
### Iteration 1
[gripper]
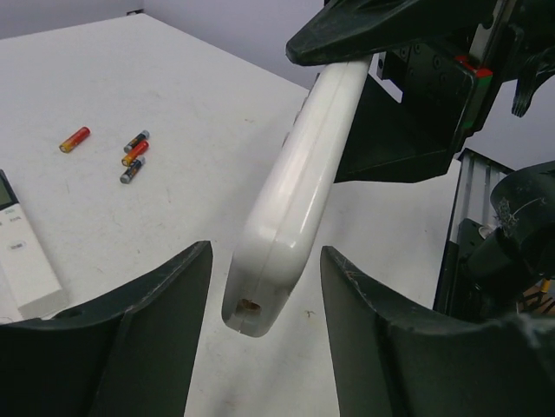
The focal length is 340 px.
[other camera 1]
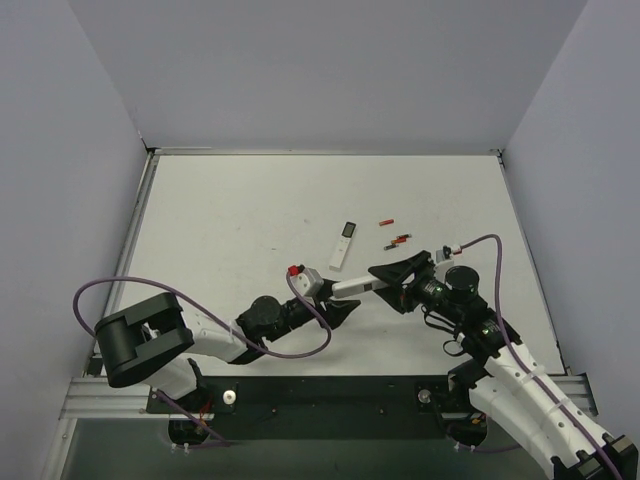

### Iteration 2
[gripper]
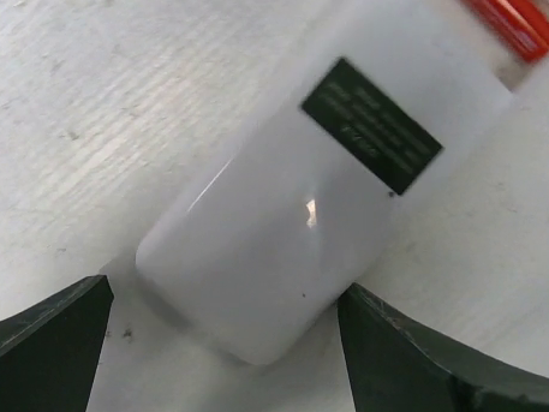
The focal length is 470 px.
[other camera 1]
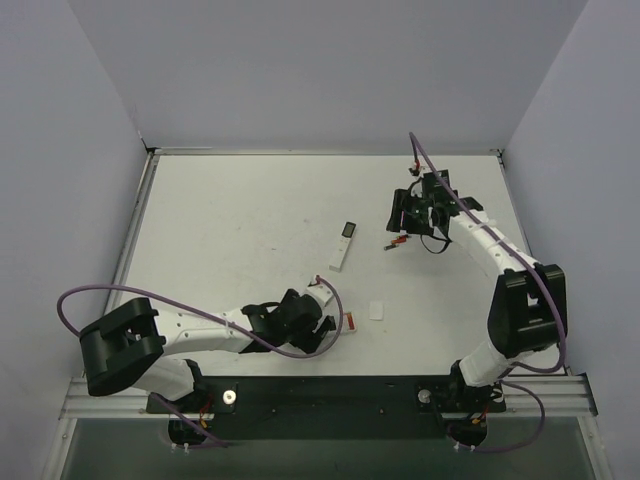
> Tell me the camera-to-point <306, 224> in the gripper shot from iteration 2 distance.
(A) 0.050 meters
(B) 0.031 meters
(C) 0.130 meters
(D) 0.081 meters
C
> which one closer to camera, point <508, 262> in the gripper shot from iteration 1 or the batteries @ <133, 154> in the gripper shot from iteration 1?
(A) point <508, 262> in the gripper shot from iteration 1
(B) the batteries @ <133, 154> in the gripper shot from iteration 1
A
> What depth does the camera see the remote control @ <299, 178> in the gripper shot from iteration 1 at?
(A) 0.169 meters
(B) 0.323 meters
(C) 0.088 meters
C
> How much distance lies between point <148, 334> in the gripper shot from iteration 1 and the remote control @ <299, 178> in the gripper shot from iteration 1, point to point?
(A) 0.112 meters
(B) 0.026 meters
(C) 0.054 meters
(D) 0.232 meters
C
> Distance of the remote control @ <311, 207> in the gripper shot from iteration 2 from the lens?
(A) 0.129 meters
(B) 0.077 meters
A
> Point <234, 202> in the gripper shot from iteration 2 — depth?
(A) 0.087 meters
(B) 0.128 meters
B
